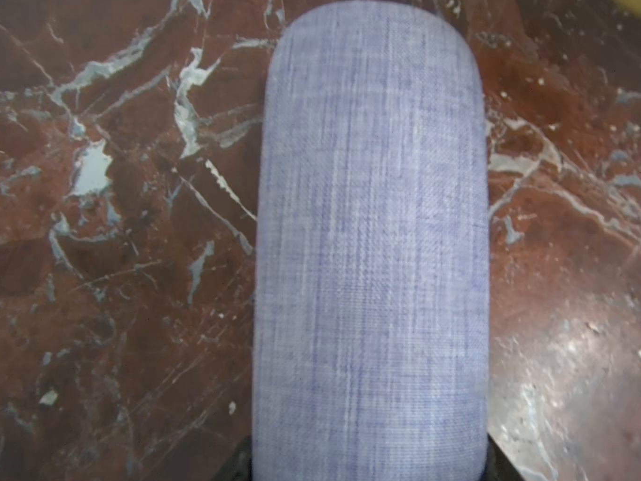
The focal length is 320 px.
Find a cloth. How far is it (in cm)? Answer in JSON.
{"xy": [372, 289], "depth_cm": 7.0}
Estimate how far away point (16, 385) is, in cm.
11.2
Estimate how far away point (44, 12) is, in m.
0.131
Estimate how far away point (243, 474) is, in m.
0.079
